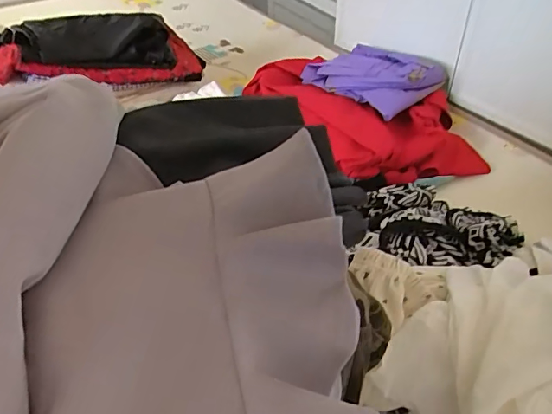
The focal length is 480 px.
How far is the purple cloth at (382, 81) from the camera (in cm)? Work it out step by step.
Edge pixels: (307, 64), (428, 94)
Physical size ≈ 27.3 cm
Size in pixels = √((428 − 307)² + (94 − 64)²) = 125 px
Distance from the camera = focal length × physical size / size in pixels = 480 × 27.3 / 125 = 104.8 cm
